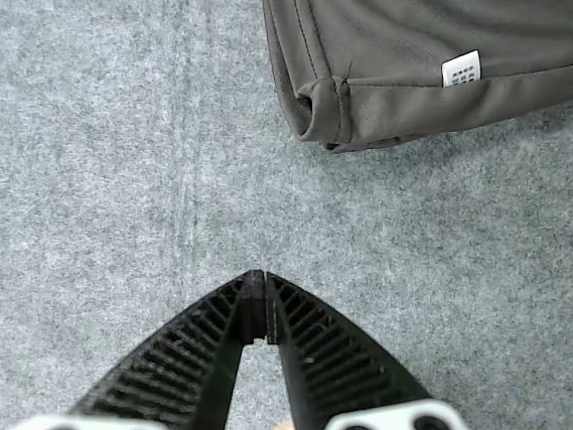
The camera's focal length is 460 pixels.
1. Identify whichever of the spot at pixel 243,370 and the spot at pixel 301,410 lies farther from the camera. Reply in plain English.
The spot at pixel 243,370 lies farther out.
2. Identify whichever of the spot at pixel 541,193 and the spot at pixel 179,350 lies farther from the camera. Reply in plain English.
The spot at pixel 541,193 lies farther out.
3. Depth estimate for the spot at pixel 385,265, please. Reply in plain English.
Approximately 21.3 centimetres.
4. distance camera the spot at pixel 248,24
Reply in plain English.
Roughly 21.9 centimetres.
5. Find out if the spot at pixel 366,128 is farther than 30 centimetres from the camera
No
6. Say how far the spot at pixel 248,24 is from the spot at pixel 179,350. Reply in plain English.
approx 17.2 centimetres
